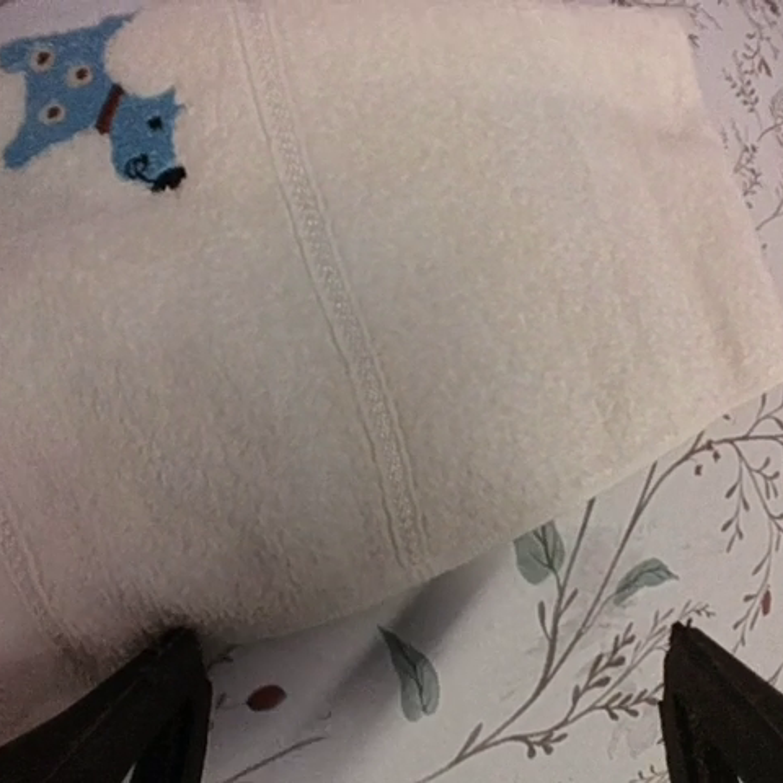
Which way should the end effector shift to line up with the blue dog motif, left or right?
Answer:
left
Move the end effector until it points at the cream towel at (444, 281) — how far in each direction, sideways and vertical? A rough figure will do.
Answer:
right 0 centimetres and up 6 centimetres
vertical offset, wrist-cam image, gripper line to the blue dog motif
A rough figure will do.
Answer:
up 10 centimetres
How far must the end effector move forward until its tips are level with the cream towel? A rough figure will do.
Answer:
6 centimetres
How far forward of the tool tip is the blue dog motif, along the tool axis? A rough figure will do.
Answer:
4 centimetres
